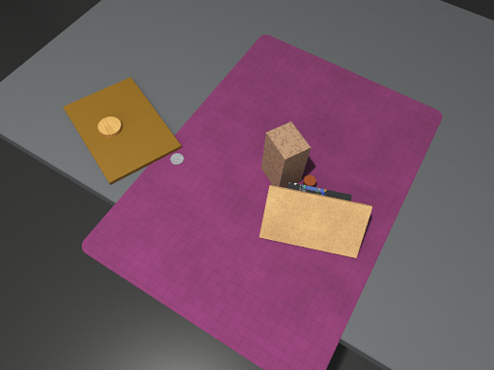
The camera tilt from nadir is 29°.
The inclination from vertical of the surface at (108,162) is 90°.
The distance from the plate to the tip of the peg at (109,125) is 1 centimeter.
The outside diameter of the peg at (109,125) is 4 centimeters.
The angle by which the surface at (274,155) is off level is 90°.
